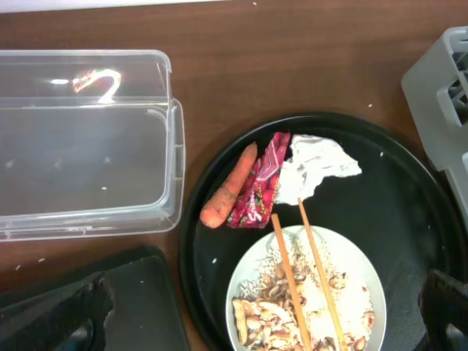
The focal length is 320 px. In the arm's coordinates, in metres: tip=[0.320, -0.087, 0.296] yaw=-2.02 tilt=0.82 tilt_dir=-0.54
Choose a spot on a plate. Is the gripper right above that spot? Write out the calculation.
Plate: at (370, 278)
Going straight down, the gripper lands at: (243, 293)
Gap right in the picture: about 0.154 m
Gap up in the picture: about 0.017 m
Picture right, in the arm's axes = (cos(yaw), sin(yaw)) = (cos(-2.02), sin(-2.02)) = (-0.434, -0.901)
Picture up, in the arm's axes = (-sin(yaw), cos(yaw)) = (0.901, -0.434)
Move = gap right * picture right + gap up * picture up = 0.154 * (-0.434, -0.901) + 0.017 * (0.901, -0.434) = (-0.052, -0.146) m
Goal = tip + move = (0.320, -0.087) + (-0.052, -0.146) = (0.268, -0.233) m
Length of the move = sqrt((-0.052)^2 + (-0.146)^2) = 0.155 m
Lined up (within 0.02 m)? 0.155 >= 0.02, so no
